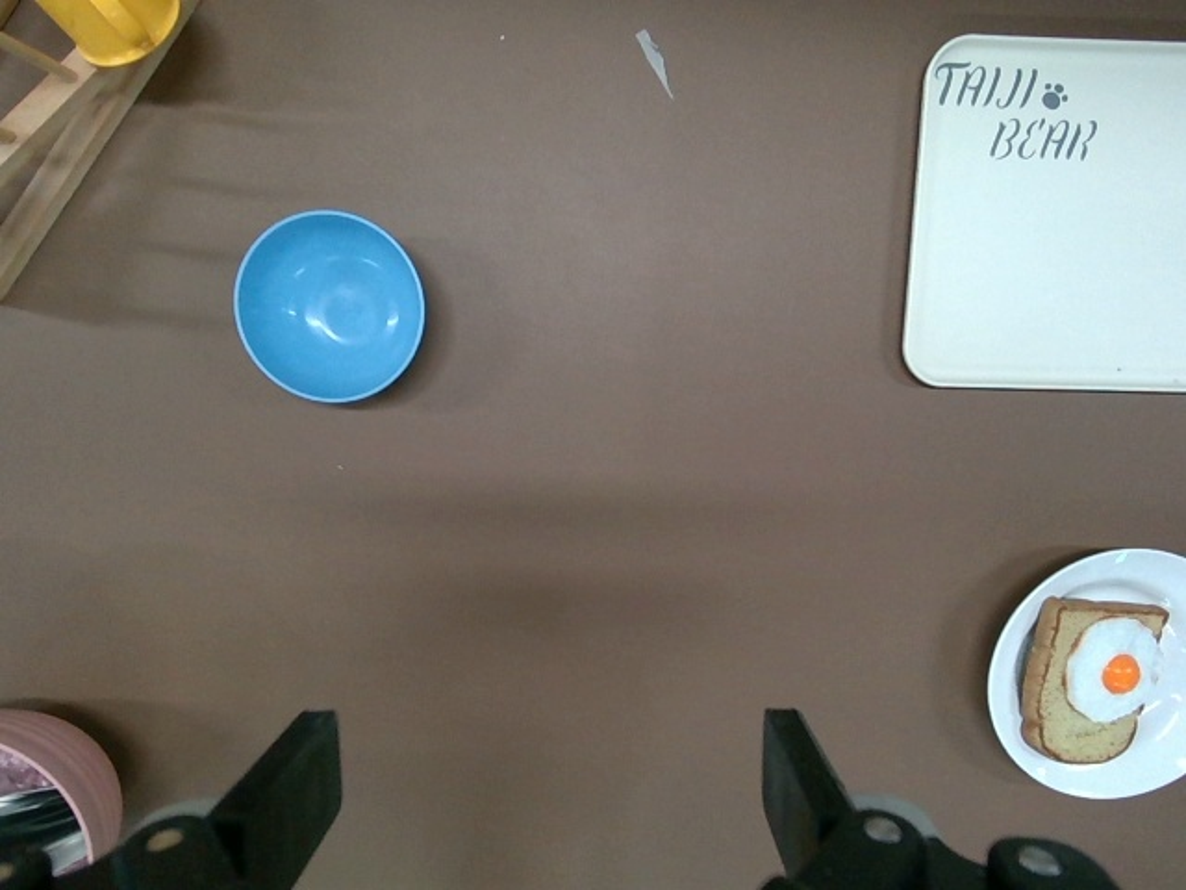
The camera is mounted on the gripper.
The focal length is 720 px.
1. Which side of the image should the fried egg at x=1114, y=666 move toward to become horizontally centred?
left
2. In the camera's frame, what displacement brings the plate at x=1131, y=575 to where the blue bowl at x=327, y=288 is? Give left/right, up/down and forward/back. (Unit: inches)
left 25.4, up 8.9 and back 1.9
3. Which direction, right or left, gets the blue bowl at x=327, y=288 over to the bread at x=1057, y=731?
right
